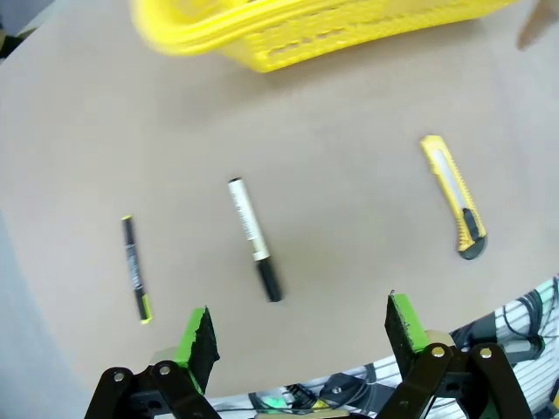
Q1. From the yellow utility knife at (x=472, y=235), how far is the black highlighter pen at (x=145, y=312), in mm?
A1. 392 millimetres

